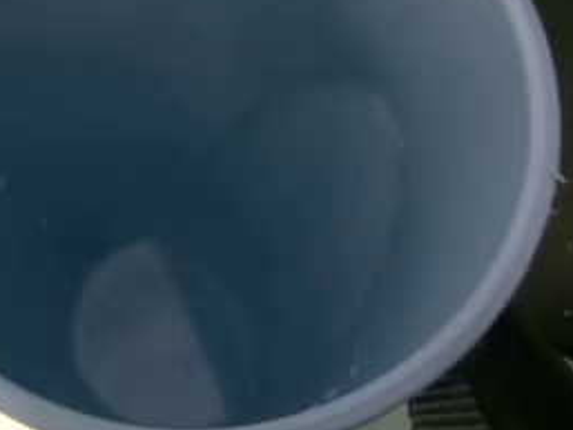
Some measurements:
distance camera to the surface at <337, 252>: 12.7cm
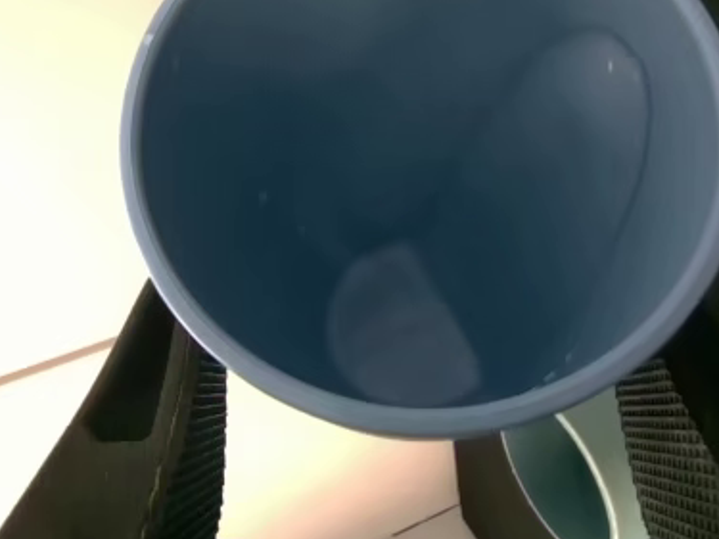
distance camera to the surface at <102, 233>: 46.1cm
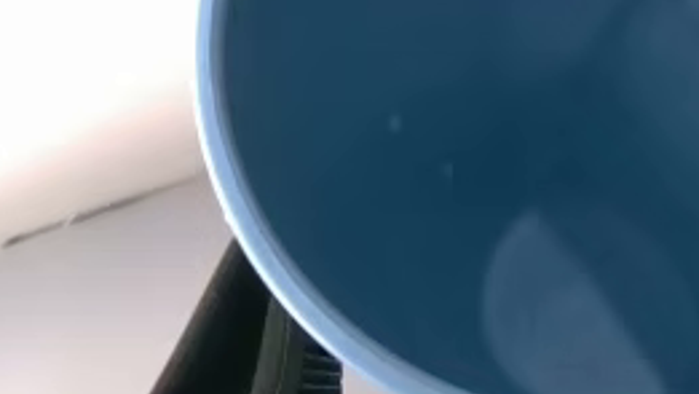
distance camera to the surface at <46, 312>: 59.6cm
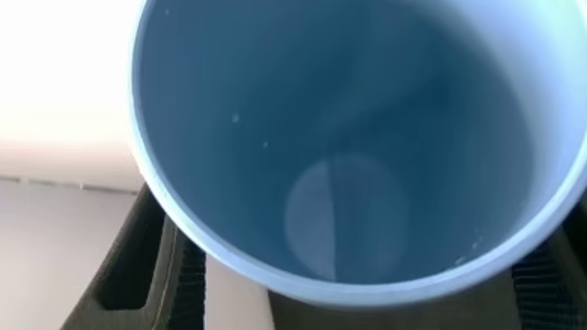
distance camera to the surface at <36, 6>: 44.0cm
